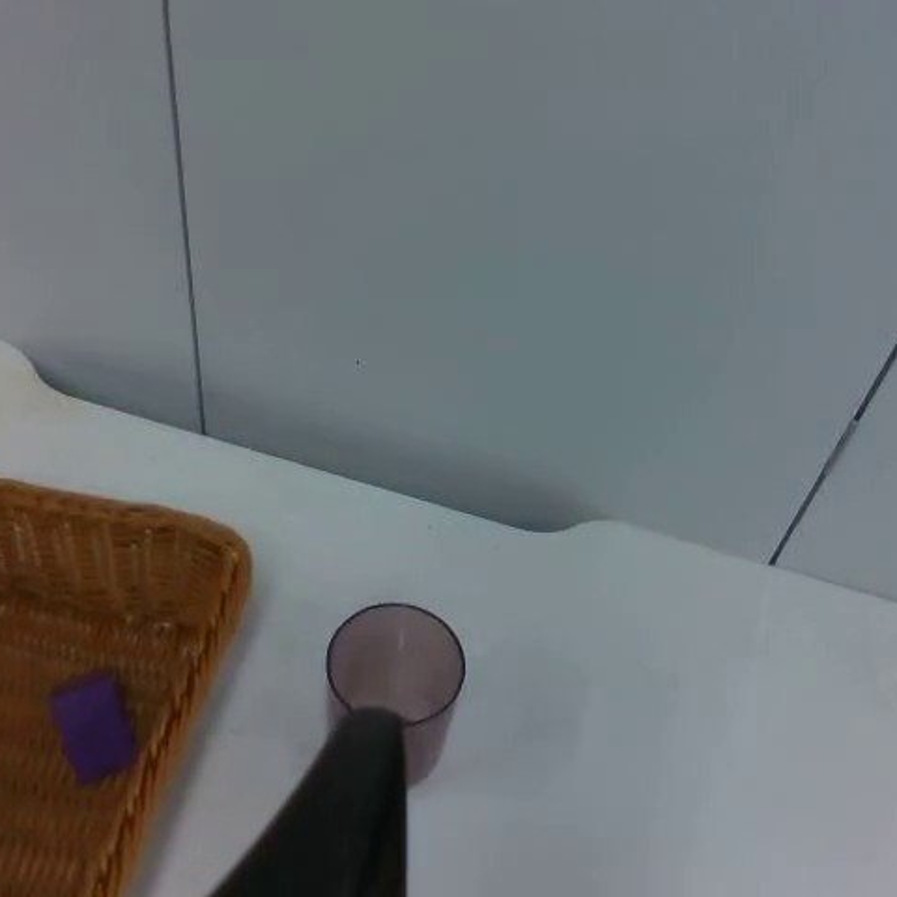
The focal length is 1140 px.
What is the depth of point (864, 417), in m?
0.643
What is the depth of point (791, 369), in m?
0.631
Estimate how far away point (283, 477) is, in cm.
76.5
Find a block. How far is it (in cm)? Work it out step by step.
Pixel: (94, 726)
Edge pixels: (78, 677), (110, 775)
Apparent size = sqrt((110 - 78)^2 + (775 - 677)^2) = 103 px
Actual size: about 5.4 cm
Depth = focal length * actual size / apparent size = 1140 * 5.4 / 103 = 59.8 cm
